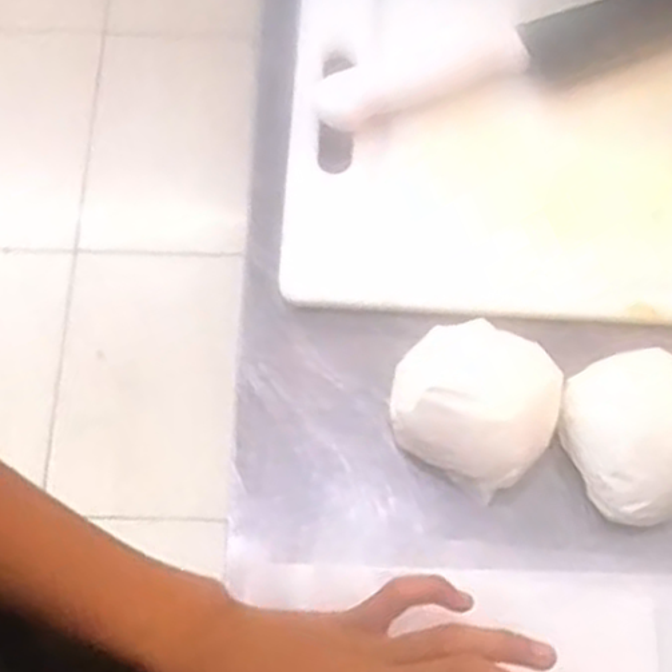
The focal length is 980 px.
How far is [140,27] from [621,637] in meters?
1.277

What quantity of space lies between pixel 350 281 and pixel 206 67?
101.8 centimetres

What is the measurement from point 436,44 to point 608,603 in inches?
13.05

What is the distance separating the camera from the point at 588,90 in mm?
581

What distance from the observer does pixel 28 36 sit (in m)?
1.517

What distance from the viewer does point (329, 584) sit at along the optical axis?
19.61 inches

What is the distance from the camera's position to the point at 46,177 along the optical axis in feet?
4.813

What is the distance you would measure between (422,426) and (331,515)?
7.0cm

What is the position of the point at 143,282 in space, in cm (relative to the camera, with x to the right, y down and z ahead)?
(-27.4, -7.6, 141.9)

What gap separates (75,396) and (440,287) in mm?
926

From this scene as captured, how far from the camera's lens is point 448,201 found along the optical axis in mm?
558

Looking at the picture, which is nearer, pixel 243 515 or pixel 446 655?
pixel 446 655

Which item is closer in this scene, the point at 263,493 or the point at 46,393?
the point at 263,493

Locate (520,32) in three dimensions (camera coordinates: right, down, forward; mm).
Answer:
(111, -183, 585)

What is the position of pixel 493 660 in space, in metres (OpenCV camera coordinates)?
(0.067, 0.138, 0.415)

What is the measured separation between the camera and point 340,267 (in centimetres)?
55.4

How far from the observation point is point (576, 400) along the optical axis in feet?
1.663

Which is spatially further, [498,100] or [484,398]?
[498,100]

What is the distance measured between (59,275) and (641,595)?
109.7cm

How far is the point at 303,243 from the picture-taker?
0.554 meters

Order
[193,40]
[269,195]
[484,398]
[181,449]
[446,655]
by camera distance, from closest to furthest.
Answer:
[446,655] → [484,398] → [269,195] → [181,449] → [193,40]

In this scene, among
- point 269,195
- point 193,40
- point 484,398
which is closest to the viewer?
point 484,398

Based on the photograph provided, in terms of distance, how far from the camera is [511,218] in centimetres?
55.5
